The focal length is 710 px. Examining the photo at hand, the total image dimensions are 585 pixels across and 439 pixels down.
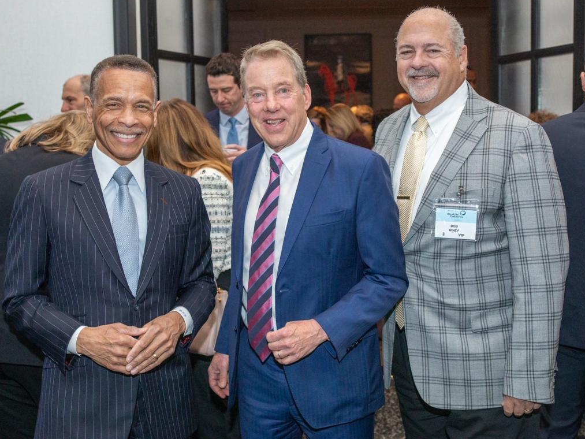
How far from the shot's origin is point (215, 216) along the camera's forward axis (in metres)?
2.72

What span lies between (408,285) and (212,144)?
117 centimetres

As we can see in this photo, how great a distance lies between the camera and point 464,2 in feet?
36.6

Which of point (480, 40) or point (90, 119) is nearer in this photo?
point (90, 119)

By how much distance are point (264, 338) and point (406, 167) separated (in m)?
0.70

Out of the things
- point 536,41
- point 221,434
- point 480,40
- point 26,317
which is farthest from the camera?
point 480,40

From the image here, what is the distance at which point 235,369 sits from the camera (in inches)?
80.0

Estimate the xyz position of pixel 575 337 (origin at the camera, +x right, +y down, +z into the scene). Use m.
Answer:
(1.10, 0.46, 2.74)

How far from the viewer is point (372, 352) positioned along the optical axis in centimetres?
197

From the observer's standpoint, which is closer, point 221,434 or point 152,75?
point 152,75

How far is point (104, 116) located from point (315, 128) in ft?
1.93

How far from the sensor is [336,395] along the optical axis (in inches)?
73.9

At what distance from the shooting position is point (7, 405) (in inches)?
101

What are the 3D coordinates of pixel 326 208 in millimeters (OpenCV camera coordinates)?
(90, -30, 1852)

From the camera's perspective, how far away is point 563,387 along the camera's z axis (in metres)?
2.83

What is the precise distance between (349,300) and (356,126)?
154 inches

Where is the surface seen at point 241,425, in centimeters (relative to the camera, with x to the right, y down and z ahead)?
(-15, 60, 207)

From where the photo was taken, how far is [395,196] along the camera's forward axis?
7.20 feet

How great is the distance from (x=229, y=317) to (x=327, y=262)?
1.24 feet

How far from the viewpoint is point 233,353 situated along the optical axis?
202 centimetres

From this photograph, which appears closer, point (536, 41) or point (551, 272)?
point (551, 272)

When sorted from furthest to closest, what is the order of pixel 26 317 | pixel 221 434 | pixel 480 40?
pixel 480 40
pixel 221 434
pixel 26 317

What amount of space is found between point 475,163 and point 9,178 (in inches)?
62.8
